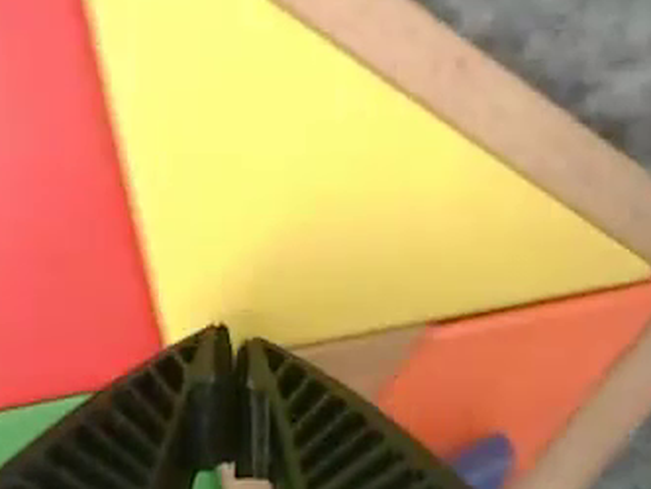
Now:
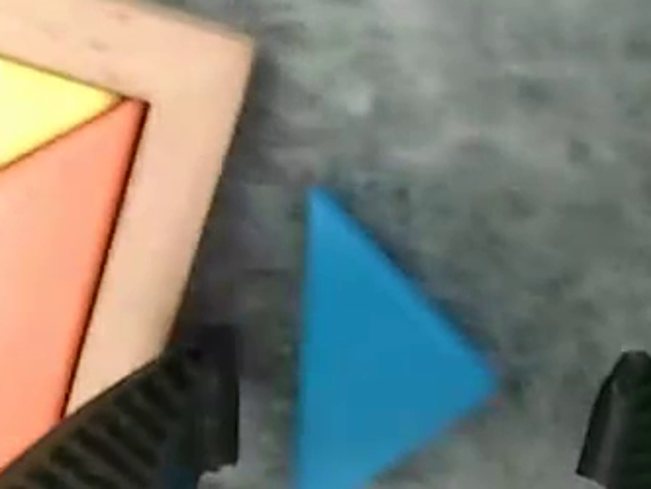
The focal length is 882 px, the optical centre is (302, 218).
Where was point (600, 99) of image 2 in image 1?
out of view
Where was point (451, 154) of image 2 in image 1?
out of view
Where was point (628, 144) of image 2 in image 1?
out of view
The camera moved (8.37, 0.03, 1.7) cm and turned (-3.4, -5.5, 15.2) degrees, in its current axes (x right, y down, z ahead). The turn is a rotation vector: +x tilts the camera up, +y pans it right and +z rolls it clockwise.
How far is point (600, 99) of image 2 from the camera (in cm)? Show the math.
Same point in image 1: out of view, so can't triangulate
Depth ~ 11.3 cm
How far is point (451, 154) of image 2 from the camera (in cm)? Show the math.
Same point in image 1: out of view, so can't triangulate
Depth ~ 11.5 cm
